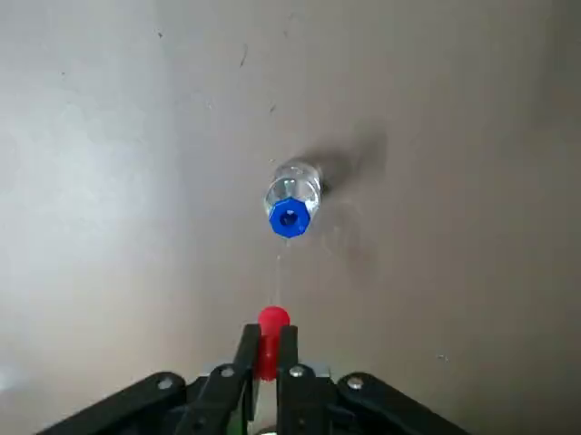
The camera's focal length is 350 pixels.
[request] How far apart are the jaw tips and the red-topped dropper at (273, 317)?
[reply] ~1.2cm
